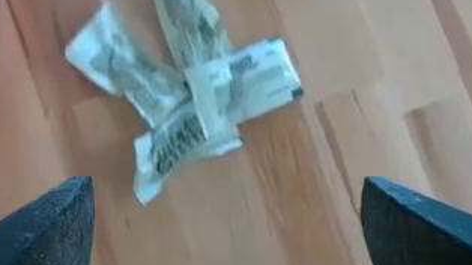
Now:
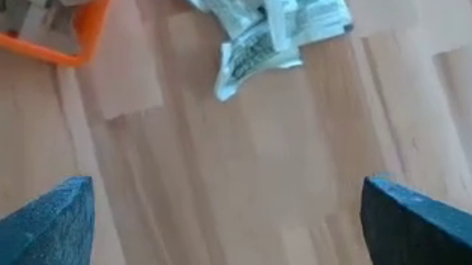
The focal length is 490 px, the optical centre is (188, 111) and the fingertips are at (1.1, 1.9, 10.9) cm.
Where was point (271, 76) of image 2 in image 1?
[204, 164]
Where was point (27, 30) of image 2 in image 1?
out of view
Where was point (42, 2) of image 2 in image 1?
out of view
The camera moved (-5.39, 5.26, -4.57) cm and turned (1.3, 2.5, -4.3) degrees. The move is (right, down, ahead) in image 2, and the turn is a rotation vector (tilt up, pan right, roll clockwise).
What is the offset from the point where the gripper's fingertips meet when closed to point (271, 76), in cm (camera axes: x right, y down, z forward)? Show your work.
In image 1: (204, 164)
Lens distortion: small
With the camera's turn undone = (204, 164) rotated by (-1.3, -2.5, 4.3) degrees = (178, 176)
Disparity in y = 176 - 76 = 100 px
Pixels from centre = 176 - 111 = 65 px
Depth = (focal length · move down - pixels from centre · move ahead) / disparity = (490 · 5.26 - 65 · (-4.57)) / 100 = (2577.4 - (-297.05)) / 100 = 2874.45 / 100 = 28.7 cm
Right of the camera = (x - centre x) · depth / focal length = (271 - 188) · 28.7 / 490 = 4.9 cm
Down from the camera = (y - centre y) · depth / focal length = (76 - 111) · 28.7 / 490 = -2.0 cm
From the fingertips = (right, down, depth) - fingertips = (4.9, -2.0, 28.7) - (1.1, 1.9, 10.9) = (3.8, -3.9, 17.8) cm
Between the fingers? no
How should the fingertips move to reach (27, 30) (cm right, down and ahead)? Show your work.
In image 1: out of view, so can't triangulate
Estimated depth ≈ 24.3 cm
Right of the camera = (x - centre x) · depth / focal length = (27 - 188) · 24.3 / 490 = -8.0 cm
Down from the camera = (y - centre y) · depth / focal length = (30 - 111) · 24.3 / 490 = -4.0 cm
From the fingertips = (right, down, depth) - fingertips = (-8.0, -4.0, 24.3) - (1.1, 1.9, 10.9) = (-9.1, -5.9, 13.4) cm
Between the fingers? no
